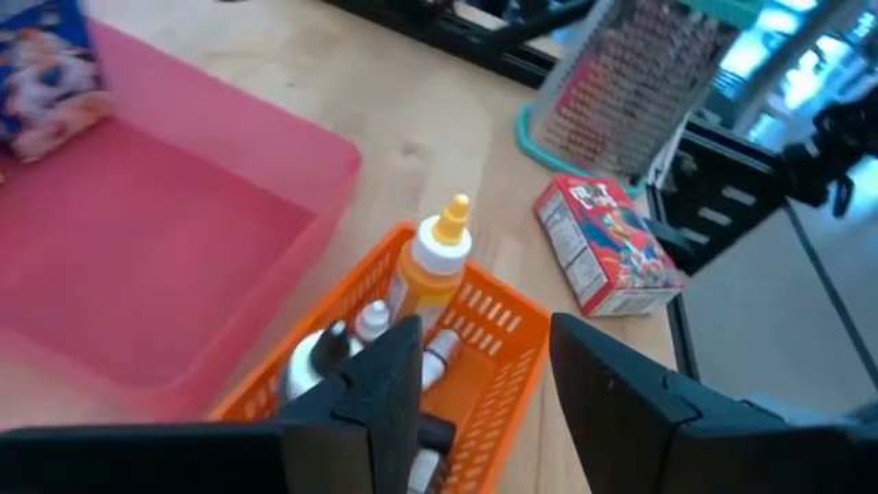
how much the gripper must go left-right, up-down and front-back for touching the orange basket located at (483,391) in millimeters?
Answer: right by 15 millimetres / down by 121 millimetres / forward by 133 millimetres
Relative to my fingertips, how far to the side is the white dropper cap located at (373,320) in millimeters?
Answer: left by 47 millimetres
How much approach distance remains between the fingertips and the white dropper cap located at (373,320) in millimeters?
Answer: about 112 millimetres
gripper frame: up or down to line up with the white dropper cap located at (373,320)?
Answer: down
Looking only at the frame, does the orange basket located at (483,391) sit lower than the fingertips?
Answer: yes
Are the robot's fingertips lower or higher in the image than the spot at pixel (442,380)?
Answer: higher
